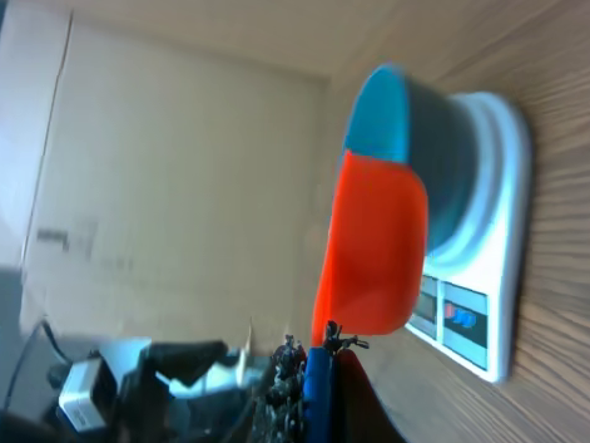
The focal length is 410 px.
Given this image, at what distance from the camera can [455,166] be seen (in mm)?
273

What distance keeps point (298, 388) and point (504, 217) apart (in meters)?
0.252

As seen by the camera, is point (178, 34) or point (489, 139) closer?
point (489, 139)

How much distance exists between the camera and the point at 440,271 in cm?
34.7

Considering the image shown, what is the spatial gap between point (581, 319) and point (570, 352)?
21mm

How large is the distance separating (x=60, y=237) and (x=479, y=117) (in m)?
1.005

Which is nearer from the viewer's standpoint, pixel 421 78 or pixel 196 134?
pixel 421 78

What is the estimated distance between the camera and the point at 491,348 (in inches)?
10.81

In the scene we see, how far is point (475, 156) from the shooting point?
28.2 cm

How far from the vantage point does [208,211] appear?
1.080 m

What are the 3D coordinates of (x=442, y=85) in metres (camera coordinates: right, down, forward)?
(0.165, -0.150, 0.438)

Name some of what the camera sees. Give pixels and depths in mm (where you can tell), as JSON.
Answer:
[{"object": "bowl", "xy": [401, 114]}, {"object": "scoop", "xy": [368, 246], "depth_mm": 123}]

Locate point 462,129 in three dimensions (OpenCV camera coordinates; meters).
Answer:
(0.122, -0.066, 0.284)

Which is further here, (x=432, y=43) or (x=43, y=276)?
(x=43, y=276)

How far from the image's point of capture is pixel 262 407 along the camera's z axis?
0.211ft

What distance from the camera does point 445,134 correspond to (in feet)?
0.894

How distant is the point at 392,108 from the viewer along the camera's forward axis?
1.220 ft

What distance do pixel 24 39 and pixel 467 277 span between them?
3.473ft
